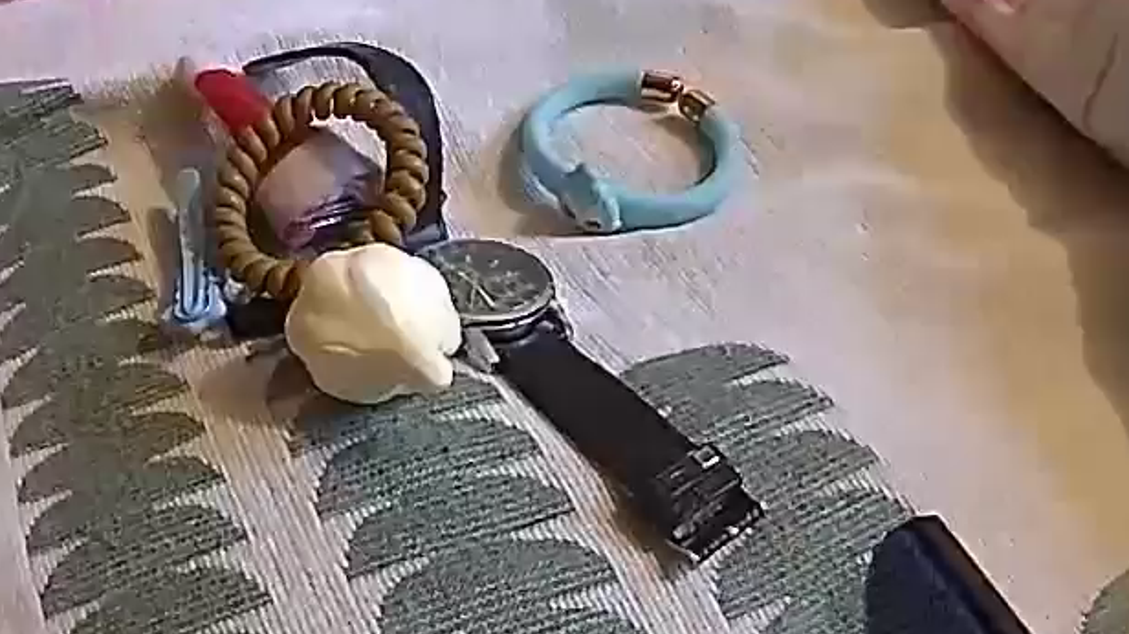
### Counting pixel columns from the left edge, does the cream shell-like charm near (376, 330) come after the middle column?
no

### To spot the cream shell-like charm near the beginning of an edge-to-edge sweep of the photo, should the sweep begin at the left or right edge?
left

### In OpenGL-style texture coordinates with v = 0 at the bottom of the image, which has the greater v, the watch or the cream shell-like charm?
the cream shell-like charm

